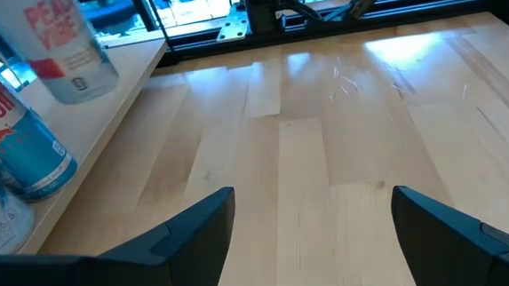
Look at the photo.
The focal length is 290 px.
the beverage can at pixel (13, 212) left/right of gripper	left
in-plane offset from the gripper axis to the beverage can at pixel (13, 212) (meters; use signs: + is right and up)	[-0.200, -0.056]
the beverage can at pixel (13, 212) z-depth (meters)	0.202
